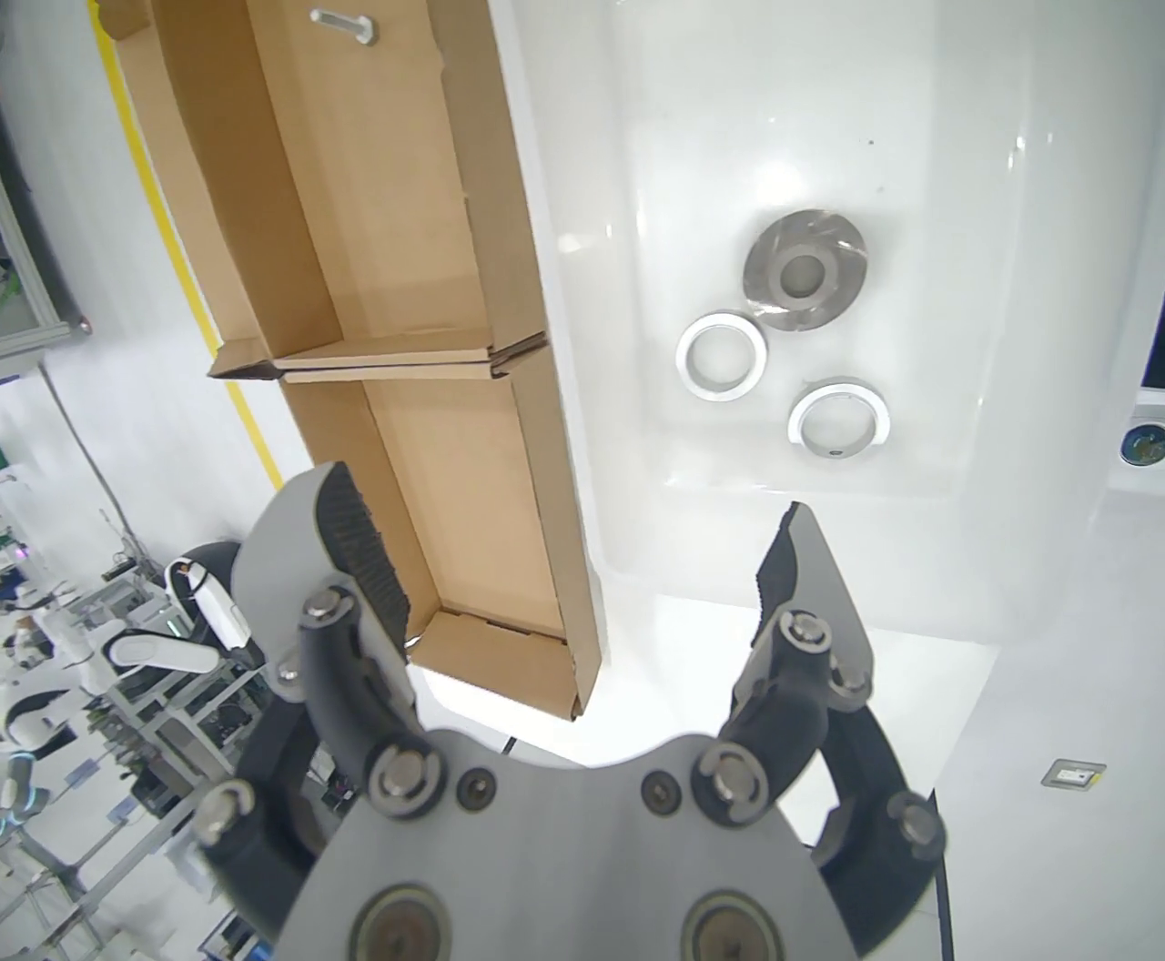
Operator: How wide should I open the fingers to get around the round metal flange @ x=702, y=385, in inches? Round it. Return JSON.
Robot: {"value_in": 2}
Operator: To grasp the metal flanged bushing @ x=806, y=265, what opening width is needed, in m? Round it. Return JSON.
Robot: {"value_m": 0.05}
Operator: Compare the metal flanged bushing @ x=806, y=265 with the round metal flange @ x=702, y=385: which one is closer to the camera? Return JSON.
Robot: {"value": "metal flanged bushing"}
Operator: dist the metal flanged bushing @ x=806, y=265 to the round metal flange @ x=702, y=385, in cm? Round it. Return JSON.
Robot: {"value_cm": 8}
